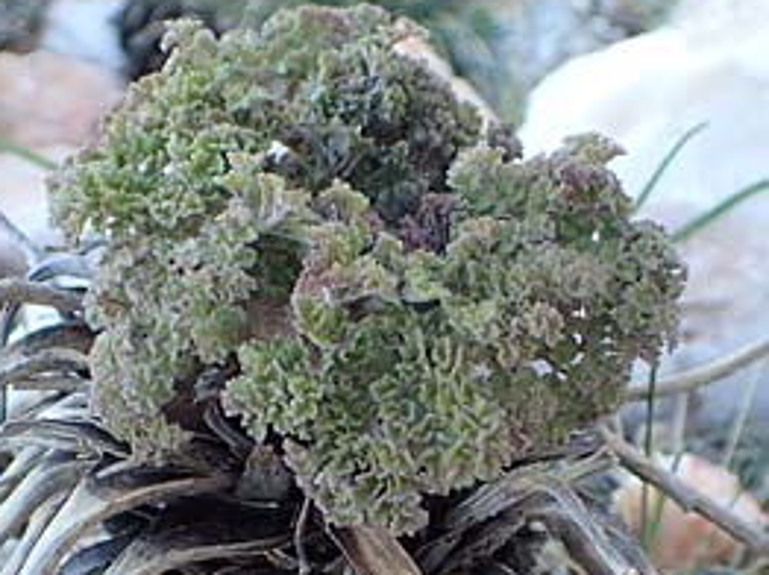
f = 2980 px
Q: Distance of the gray rock @ [86, 30] from the lens, in cm?
A: 97.7 centimeters.
Q: How wide is the rosette of leaves @ [353, 265] where the fingers would close on it, in cm?
A: 9.7 centimeters.
Q: From where this photo was taken, how far away is the light-colored stone @ [39, 98], in cm?
A: 90.9 centimeters.
